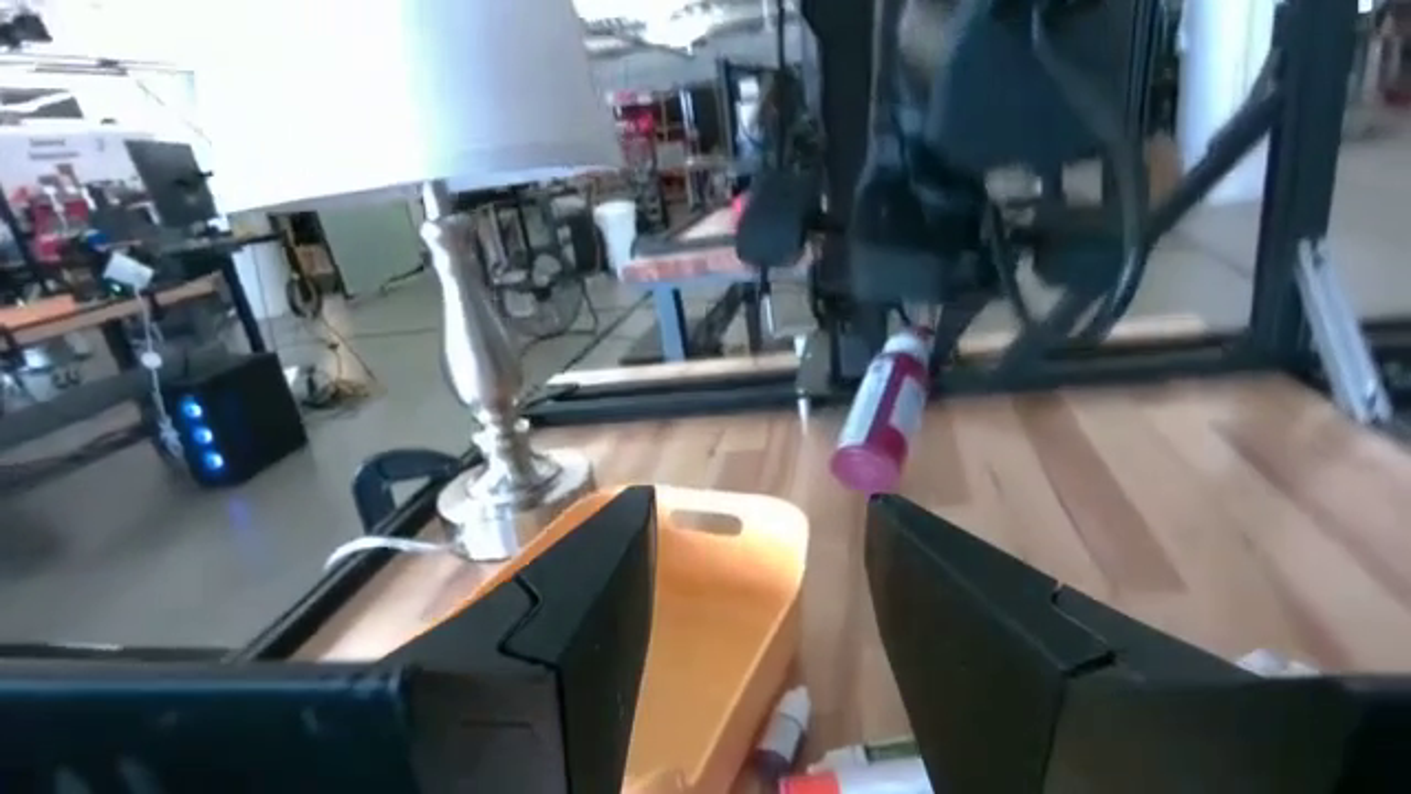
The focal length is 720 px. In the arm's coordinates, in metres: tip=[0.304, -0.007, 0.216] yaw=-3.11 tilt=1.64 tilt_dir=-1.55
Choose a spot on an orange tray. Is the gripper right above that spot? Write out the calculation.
Orange tray: at (733, 537)
Going straight down, the gripper lands: below the image
Error right in the image: about -0.019 m
Error up in the image: about 0.286 m
Image right, in the arm's axes = (cos(yaw), sin(yaw)) = (cos(-3.11), sin(-3.11)) = (-1.000, -0.032)
Image up, in the arm's axes = (-sin(yaw), cos(yaw)) = (0.032, -1.000)
Move = error right * image right + error up * image up = -0.019 * (-1.000, -0.032) + 0.286 * (0.032, -1.000) = (0.028, -0.285) m
Goal = tip + move = (0.304, -0.007) + (0.028, -0.285) = (0.332, -0.292) m
Length of the move = sqrt(0.028^2 + (-0.285)^2) = 0.286 m
Lined up (within 0.02 m)? 0.286 >= 0.02, so no
